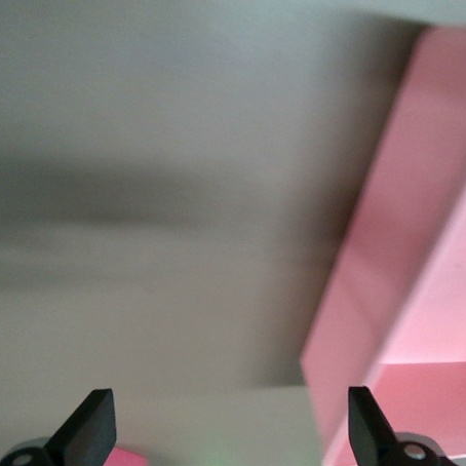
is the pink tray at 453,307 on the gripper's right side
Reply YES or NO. YES.
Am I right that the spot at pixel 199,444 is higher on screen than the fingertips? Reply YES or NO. NO.
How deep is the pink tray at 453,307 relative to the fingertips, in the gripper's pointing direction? 219 millimeters.
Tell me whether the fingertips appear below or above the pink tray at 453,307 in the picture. Below.
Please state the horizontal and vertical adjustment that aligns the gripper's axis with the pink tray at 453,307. 204 millimeters right; 24 millimeters down.
